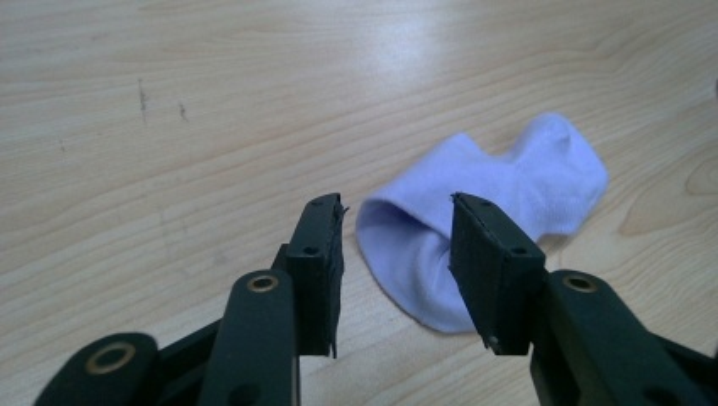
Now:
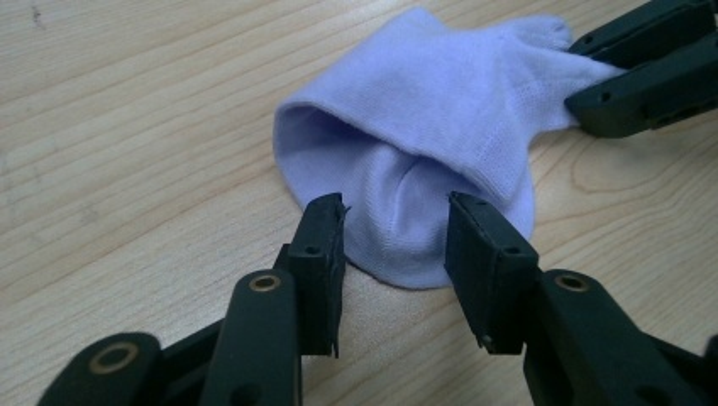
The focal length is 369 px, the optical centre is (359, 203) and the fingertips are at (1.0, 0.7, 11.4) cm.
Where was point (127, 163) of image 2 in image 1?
[246, 224]
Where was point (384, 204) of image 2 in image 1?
[428, 271]
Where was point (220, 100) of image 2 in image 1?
[311, 184]
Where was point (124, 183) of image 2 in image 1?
[244, 238]
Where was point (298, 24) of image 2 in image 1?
[365, 132]
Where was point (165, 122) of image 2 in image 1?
[272, 196]
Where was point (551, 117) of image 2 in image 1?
[554, 224]
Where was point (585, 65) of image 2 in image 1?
[574, 187]
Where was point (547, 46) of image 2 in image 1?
[549, 171]
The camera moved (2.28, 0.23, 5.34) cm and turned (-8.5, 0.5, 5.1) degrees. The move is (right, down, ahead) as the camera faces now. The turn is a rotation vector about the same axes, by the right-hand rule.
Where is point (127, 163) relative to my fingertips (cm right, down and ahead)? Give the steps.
Same point in image 1: (246, 224)
Lens distortion: small
With the camera's turn undone = (246, 224) rotated by (8.5, -0.5, -5.1) degrees = (242, 179)
Shift in x = 242 - 127 = 115 px
Pixels from centre = 242 - 359 = -117 px
Depth = (focal length * move right - pixels from centre * move ahead) / shift = (369 * 2.28 - (-117) * 5.34) / 115 = (841.32 - (-624.78)) / 115 = 1466.1 / 115 = 12.7 cm
Right of the camera = (x - centre x) * depth / focal length = (127 - 359) * 12.7 / 369 = -8.0 cm
Down from the camera = (y - centre y) * depth / focal length = (163 - 203) * 12.7 / 369 = -1.4 cm
Offset = (right, down, depth) - fingertips = (-8.0, -1.4, 12.7) - (1.0, 0.7, 11.4) = (-9.0, -2.1, 1.3) cm
Is that point where the fingertips would close? no
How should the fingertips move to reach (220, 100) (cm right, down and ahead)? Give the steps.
Same point in image 1: (311, 184)
Lens distortion: small
With the camera's turn undone = (311, 184) rotated by (8.5, -0.5, -5.1) degrees = (303, 133)
Shift in x = 303 - 220 = 83 px
Pixels from centre = 303 - 359 = -56 px
Depth = (focal length * move right - pixels from centre * move ahead) / shift = (369 * 2.28 - (-56) * 5.34) / 83 = (841.32 - (-299.04)) / 83 = 1140.36 / 83 = 13.7 cm
Right of the camera = (x - centre x) * depth / focal length = (220 - 359) * 13.7 / 369 = -5.2 cm
Down from the camera = (y - centre y) * depth / focal length = (100 - 203) * 13.7 / 369 = -3.8 cm
Offset = (right, down, depth) - fingertips = (-5.2, -3.8, 13.7) - (1.0, 0.7, 11.4) = (-6.2, -4.5, 2.3) cm
Is that point where the fingertips would close? no
